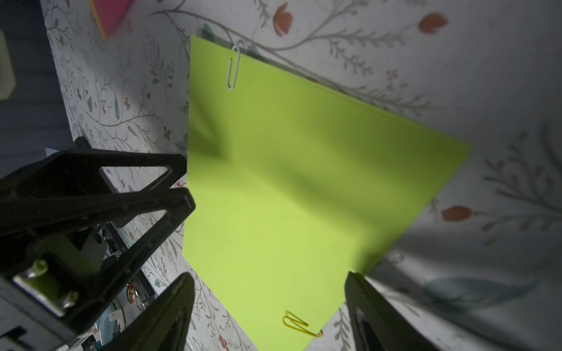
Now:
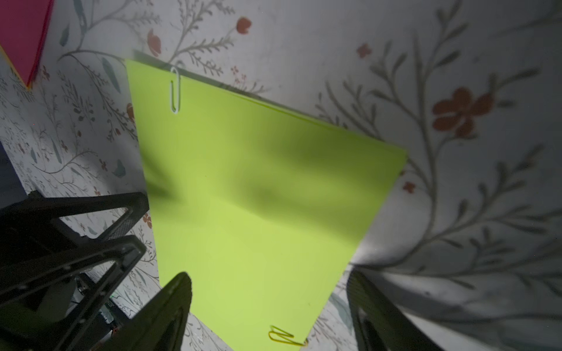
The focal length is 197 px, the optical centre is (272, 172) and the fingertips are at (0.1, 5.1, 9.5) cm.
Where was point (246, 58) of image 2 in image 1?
[418, 63]
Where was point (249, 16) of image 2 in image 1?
[448, 13]
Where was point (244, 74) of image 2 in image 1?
[406, 82]
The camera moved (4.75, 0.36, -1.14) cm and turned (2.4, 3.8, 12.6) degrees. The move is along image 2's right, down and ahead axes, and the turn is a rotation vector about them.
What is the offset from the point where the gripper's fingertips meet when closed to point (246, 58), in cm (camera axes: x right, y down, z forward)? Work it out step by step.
Same point in image 1: (418, 63)
Lens distortion: small
Without the rotation = (418, 63) rotated by (-2.4, -3.8, -12.6) degrees = (371, 52)
Shift in x = 371 - 246 = 125 px
Pixels from centre = 371 - 272 = 99 px
Depth = (focal length * move right - pixels from centre * move ahead) / shift = (197 * 4.75 - 99 * (-1.14)) / 125 = (935.75 - (-112.86)) / 125 = 1048.61 / 125 = 8.4 cm
Right of the camera: about -1.1 cm
Down from the camera: about -4.5 cm
From the fingertips = (right, down, depth) - fingertips = (-1.1, -4.5, 8.4) - (0.1, 5.1, 9.5) = (-1.2, -9.6, -1.1) cm
Between the fingers? no
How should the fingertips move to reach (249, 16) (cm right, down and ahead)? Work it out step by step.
Same point in image 1: (448, 13)
Lens distortion: small
Without the rotation = (448, 13) rotated by (-2.4, -3.8, -12.6) degrees = (386, 3)
Shift in x = 386 - 249 = 137 px
Pixels from centre = 386 - 272 = 114 px
Depth = (focal length * move right - pixels from centre * move ahead) / shift = (197 * 4.75 - 114 * (-1.14)) / 137 = (935.75 - (-129.96)) / 137 = 1065.71 / 137 = 7.8 cm
Right of the camera: about -0.9 cm
Down from the camera: about -5.8 cm
From the fingertips = (right, down, depth) - fingertips = (-0.9, -5.8, 7.8) - (0.1, 5.1, 9.5) = (-1.0, -10.9, -1.7) cm
Between the fingers? no
